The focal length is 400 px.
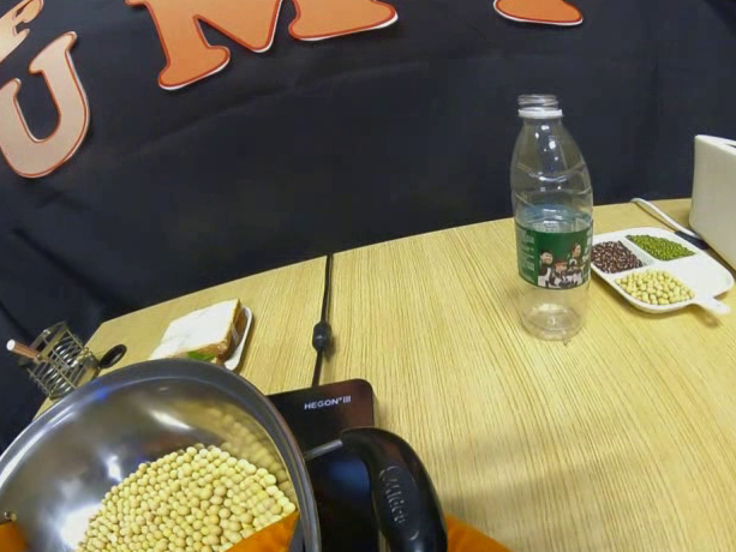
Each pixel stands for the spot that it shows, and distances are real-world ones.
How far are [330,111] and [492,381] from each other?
1.495ft

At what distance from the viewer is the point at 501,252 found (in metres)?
0.46

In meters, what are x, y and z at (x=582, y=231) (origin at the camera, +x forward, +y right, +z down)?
(0.253, 0.157, -0.045)

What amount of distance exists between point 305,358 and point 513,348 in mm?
196

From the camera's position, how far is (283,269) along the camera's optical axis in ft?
1.88

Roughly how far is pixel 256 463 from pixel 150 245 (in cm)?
51.6

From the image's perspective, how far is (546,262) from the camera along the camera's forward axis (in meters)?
0.28

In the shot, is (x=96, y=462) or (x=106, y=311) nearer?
(x=96, y=462)

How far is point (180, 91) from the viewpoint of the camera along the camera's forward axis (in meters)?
0.45

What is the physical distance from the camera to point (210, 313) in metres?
0.42

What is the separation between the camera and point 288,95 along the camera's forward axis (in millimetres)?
487

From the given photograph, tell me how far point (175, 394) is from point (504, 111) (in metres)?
0.59

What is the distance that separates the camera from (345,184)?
570 millimetres

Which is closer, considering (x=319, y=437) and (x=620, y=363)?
(x=319, y=437)

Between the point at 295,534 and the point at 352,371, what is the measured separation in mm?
240

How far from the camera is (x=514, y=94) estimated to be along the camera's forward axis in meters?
0.50

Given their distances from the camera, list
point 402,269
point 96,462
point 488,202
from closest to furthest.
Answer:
point 96,462 → point 402,269 → point 488,202

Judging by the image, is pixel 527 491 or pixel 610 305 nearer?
pixel 527 491

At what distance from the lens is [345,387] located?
0.25 meters

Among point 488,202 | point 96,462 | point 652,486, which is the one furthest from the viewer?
point 488,202

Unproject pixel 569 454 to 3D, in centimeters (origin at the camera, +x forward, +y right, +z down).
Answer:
(20.4, 13.7, 12.6)

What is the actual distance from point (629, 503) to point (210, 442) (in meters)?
0.27

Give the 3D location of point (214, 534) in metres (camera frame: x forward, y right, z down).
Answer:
(0.143, -0.080, 0.146)
